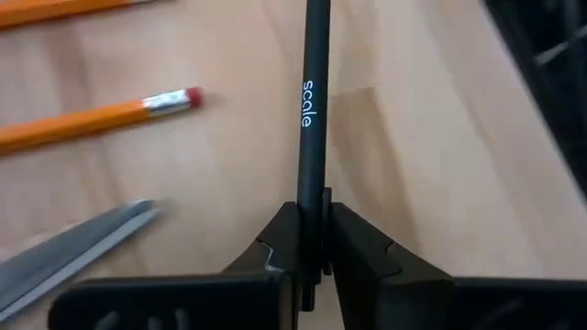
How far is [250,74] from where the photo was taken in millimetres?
121

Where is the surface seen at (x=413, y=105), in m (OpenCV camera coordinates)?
(0.056, -0.029, 0.141)

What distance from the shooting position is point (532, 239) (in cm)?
14.3

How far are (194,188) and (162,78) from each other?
0.143ft

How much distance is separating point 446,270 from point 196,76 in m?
0.130

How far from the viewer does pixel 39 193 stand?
92 mm

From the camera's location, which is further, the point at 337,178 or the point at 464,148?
the point at 464,148

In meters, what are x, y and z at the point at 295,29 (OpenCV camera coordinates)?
(0.000, -0.062, 0.132)

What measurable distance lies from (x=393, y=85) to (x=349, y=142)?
3.9 centimetres

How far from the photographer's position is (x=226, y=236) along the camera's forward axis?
104mm

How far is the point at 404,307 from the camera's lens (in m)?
0.053

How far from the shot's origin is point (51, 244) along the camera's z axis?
8.9 centimetres

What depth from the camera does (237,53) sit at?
0.122 m

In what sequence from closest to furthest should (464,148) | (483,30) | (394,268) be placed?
(394,268) < (464,148) < (483,30)

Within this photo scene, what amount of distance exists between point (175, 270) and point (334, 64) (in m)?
0.105

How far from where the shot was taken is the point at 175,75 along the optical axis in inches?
4.42

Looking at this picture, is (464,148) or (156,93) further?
(464,148)

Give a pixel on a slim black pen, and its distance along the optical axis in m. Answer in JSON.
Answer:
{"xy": [315, 109], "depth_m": 0.103}
